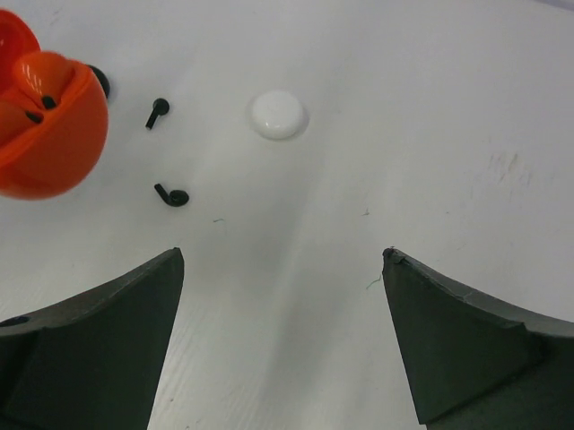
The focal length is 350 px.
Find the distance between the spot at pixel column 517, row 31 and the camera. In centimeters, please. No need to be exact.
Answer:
39
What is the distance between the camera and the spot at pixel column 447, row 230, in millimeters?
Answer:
296
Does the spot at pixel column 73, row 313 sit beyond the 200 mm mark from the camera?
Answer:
No
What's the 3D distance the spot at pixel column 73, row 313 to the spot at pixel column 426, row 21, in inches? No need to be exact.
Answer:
17
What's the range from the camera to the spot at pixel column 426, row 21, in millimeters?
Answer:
389
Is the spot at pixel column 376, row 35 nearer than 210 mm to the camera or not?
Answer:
No
